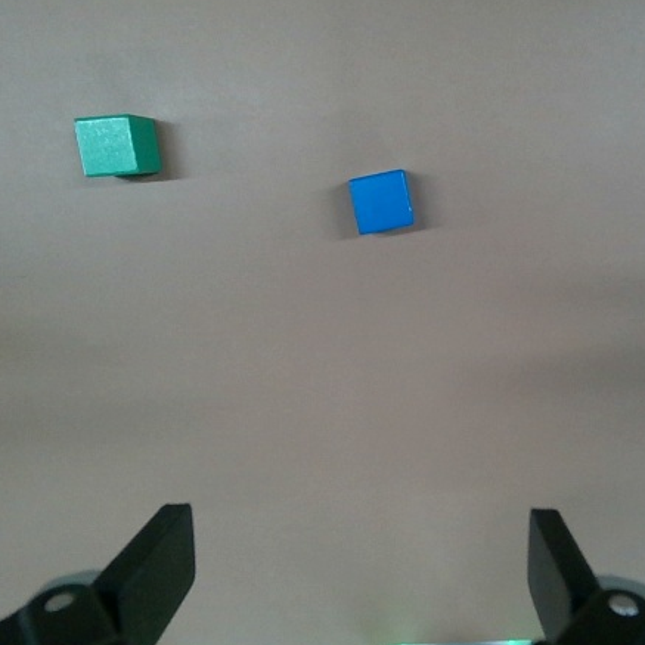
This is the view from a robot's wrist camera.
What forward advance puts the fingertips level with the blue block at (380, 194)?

About 34.1 centimeters.

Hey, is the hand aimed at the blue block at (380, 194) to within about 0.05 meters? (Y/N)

N

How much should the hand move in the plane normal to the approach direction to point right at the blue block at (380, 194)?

Left 0.7 centimeters; up 12.3 centimeters.

